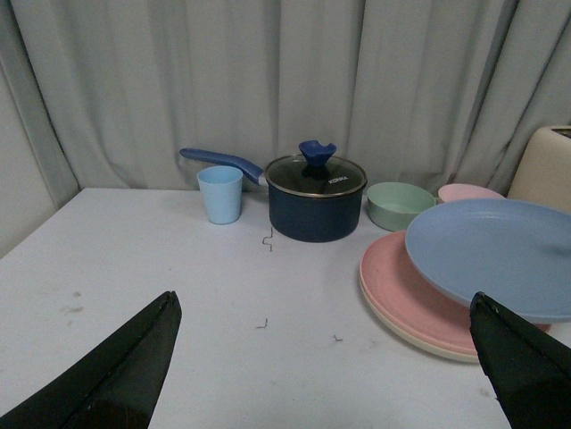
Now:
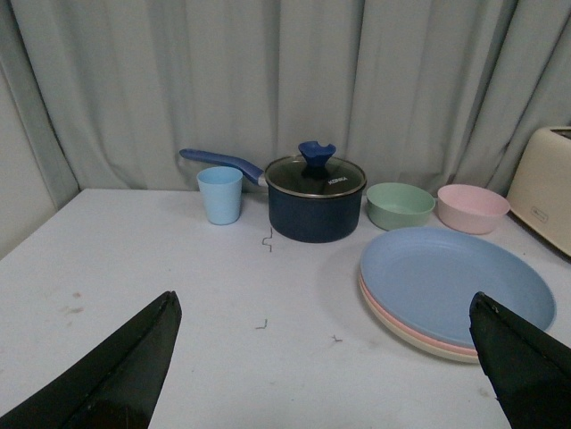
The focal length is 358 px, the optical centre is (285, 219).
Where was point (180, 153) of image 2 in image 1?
[180, 152]
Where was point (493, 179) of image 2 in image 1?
[494, 178]
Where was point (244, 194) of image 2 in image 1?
[244, 193]
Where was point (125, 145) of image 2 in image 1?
[125, 144]
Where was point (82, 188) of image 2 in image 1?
[82, 187]
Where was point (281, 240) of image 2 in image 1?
[281, 240]
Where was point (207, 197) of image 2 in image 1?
[207, 197]
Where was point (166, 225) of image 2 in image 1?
[166, 225]
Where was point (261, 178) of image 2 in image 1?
[262, 177]
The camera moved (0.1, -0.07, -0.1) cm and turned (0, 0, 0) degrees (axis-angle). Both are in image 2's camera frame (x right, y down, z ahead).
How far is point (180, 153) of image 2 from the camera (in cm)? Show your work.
Match in image 1: (180, 152)
Lens distortion: small
Corrected for the turn = (180, 152) rotated by (0, 0, 0) degrees = (180, 152)
Disparity in y = 152 − 153 = -1 px, too small to triangulate
Depth ≈ 65.9 cm
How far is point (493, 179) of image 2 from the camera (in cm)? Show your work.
Match in image 1: (494, 178)
Lens distortion: small
Corrected for the turn = (494, 178) rotated by (0, 0, 0) degrees = (494, 178)
Disparity in x = 494 − 493 = 1 px, too small to triangulate
Depth ≈ 69.0 cm
